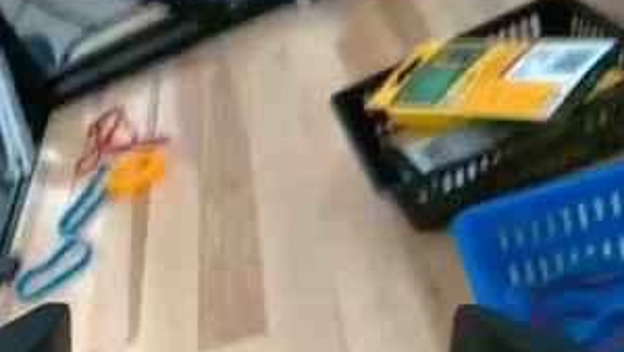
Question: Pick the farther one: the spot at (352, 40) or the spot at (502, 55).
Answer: spot at (352, 40)

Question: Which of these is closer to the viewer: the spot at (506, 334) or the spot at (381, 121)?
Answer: spot at (506, 334)

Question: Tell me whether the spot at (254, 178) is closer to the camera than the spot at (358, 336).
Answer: no

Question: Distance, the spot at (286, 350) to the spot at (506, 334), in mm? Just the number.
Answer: 294

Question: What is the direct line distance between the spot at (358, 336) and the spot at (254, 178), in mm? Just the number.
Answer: 176

